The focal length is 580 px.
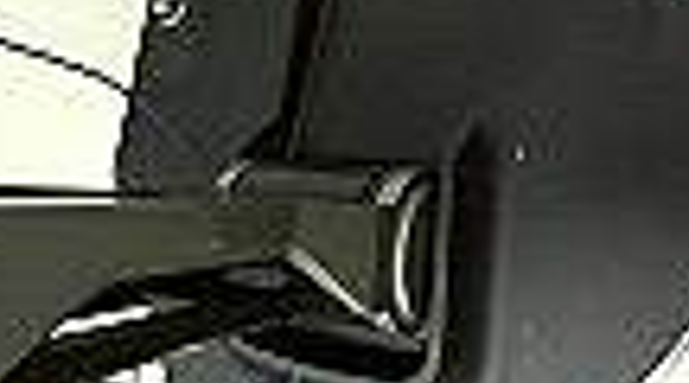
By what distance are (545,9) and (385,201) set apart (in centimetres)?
20.3

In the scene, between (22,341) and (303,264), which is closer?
(22,341)

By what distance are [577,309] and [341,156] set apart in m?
0.254

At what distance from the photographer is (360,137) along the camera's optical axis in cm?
54.9

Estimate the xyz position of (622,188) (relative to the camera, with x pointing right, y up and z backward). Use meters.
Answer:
(0.200, 0.002, -0.402)

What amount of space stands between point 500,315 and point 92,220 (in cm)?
30.5

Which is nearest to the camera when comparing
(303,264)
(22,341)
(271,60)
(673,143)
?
(22,341)

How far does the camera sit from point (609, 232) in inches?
15.86

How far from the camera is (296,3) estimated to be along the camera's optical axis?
578 mm

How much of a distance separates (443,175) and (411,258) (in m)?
0.066

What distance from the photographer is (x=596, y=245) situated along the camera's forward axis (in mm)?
406

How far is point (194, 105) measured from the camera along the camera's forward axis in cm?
63.0

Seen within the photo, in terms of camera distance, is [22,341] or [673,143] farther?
[673,143]

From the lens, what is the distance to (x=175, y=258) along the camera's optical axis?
0.244 m

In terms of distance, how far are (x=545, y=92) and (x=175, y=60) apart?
41.6 centimetres

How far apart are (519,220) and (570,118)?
86 mm

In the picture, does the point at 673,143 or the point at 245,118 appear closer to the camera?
the point at 673,143

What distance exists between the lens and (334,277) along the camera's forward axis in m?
0.356

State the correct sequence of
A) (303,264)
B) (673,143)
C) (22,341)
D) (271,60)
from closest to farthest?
(22,341) < (303,264) < (673,143) < (271,60)

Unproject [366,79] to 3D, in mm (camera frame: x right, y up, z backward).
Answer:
(23, 110, -562)

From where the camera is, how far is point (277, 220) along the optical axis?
1.046ft

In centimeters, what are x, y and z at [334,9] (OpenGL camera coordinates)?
(-1.0, 19.3, -60.2)

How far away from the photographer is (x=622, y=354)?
1.284 ft
